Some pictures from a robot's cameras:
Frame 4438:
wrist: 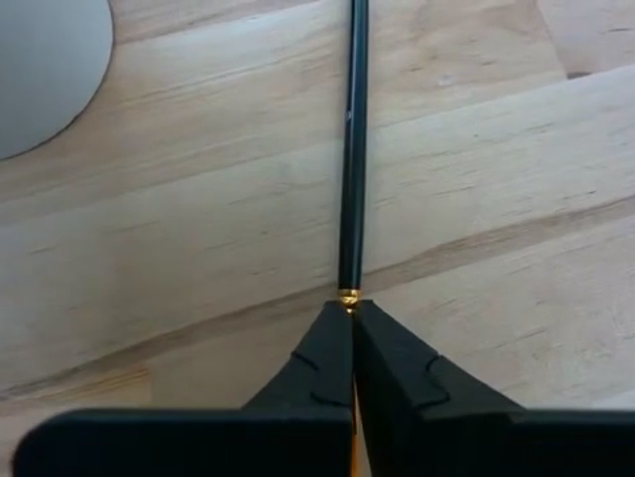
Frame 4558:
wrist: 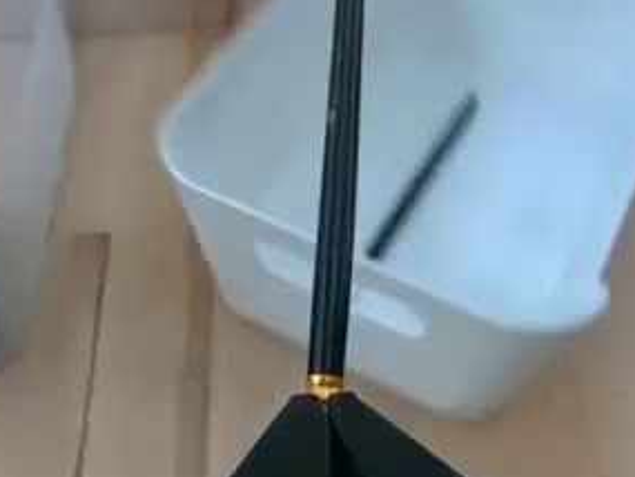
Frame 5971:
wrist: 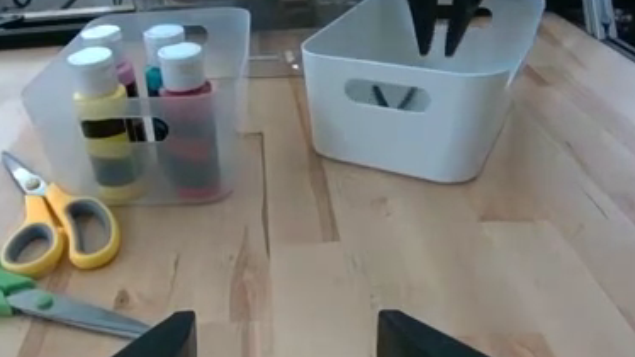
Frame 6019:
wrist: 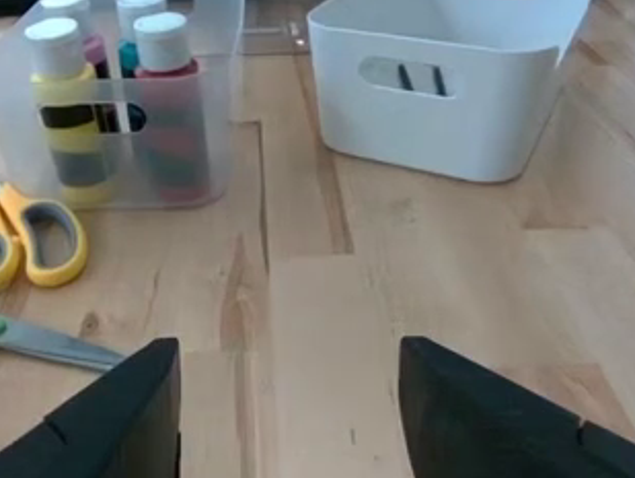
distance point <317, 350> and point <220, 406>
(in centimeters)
4.9

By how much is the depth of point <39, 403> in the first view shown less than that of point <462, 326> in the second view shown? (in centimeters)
8.9

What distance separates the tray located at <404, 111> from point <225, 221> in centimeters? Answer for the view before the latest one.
13.7

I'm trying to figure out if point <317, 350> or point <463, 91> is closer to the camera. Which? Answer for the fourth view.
point <317, 350>

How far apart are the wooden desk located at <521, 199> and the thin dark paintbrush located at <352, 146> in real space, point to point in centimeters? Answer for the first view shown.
5.3

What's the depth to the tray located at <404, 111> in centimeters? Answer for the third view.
37.3

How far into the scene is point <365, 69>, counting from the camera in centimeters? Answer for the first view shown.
13.1

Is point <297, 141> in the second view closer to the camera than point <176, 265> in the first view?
no

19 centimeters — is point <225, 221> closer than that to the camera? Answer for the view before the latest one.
no

